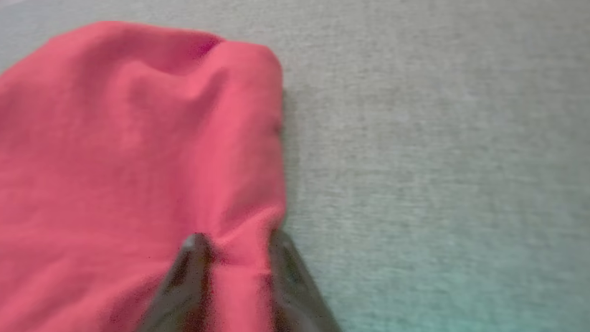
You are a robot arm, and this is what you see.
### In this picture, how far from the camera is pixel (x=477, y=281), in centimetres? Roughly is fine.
8 cm

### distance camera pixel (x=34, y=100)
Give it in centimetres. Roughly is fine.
11 cm

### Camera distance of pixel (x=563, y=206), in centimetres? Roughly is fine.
9 cm

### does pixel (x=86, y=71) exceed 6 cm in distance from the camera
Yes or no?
yes

